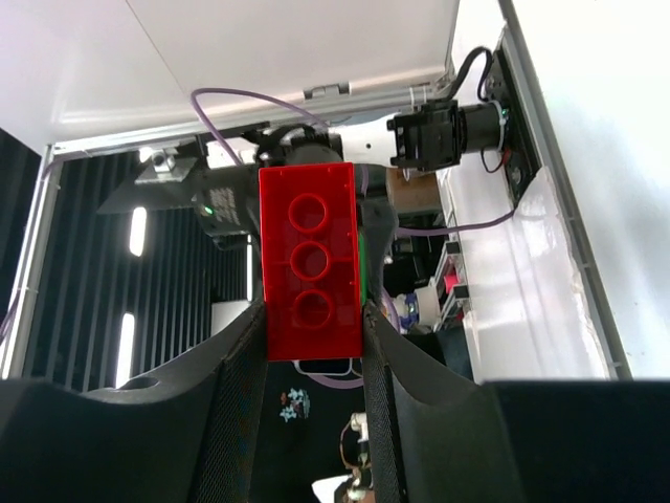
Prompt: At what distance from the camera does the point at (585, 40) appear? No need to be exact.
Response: about 35 cm

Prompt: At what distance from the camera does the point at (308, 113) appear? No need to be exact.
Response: about 90 cm

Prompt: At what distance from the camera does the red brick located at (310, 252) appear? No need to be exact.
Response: about 13 cm

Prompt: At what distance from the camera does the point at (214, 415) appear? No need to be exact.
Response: about 7 cm

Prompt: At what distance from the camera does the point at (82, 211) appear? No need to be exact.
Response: about 310 cm

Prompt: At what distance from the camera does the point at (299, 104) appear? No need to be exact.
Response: about 92 cm

